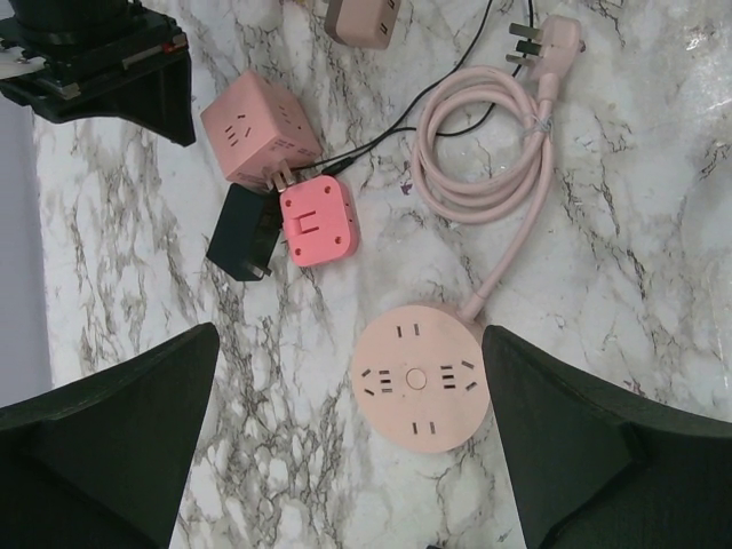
how much to nudge the hand left or right for the black adapter seen at <243, 245>
In millimeters, please. A rough figure will do. left 96 mm
What distance lies between the pink square adapter seen at <255, 122> and the tips of the gripper? In millimeters, please. A rough figure will do. approximately 228 mm
From the fingertips, how far forward (along the gripper axis) is the black adapter seen at <243, 245>? In millimeters, please. A rough figure will do. approximately 175 mm
